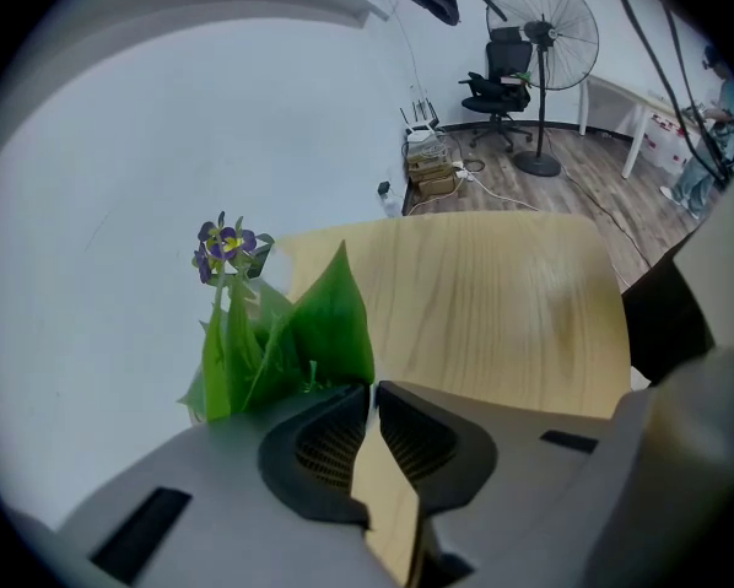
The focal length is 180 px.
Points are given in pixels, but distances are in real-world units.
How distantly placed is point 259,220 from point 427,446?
0.494 metres

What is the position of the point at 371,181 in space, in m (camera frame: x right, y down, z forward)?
(0.020, -0.569, 0.844)

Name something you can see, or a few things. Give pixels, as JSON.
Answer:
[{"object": "fan", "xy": [554, 30]}]

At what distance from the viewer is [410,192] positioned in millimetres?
1414

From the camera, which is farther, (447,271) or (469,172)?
(469,172)

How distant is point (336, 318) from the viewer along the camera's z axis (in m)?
0.102

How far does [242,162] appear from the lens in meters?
0.324

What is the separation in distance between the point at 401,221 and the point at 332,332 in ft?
0.748

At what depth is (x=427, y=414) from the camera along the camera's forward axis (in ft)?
0.206

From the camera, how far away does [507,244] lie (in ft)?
0.629

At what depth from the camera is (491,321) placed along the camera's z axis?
0.170 metres

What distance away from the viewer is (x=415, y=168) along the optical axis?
4.060ft

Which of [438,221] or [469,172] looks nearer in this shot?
[438,221]

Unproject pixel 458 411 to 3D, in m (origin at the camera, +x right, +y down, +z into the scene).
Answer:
(0.036, 0.047, 0.061)

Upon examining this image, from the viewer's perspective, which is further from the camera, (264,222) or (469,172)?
(469,172)

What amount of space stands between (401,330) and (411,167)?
58.38 inches

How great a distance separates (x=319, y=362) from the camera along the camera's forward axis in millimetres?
100

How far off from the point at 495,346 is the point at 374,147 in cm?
110.8
